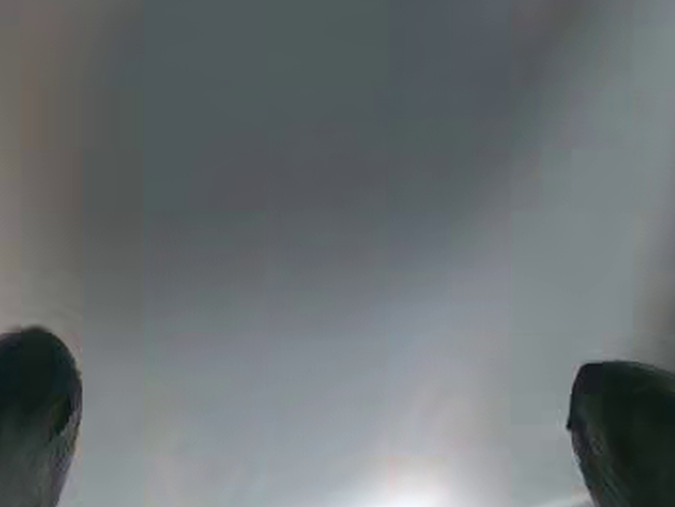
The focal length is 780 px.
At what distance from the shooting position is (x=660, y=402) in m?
0.09

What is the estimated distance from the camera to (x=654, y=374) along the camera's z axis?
0.09 metres

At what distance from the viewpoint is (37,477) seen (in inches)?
3.03

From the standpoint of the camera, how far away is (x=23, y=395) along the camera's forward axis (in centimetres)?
7.9
